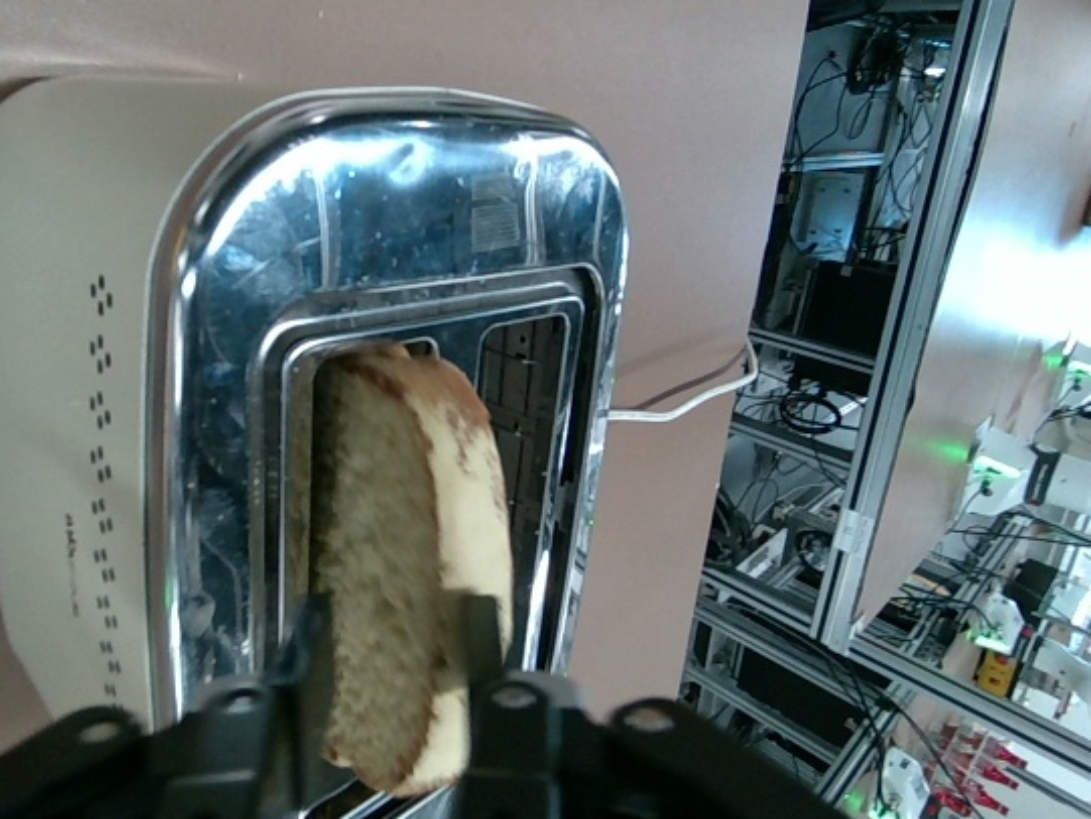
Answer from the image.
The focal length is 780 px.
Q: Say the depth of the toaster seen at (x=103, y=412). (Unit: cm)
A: 17
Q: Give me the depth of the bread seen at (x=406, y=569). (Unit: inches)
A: 6
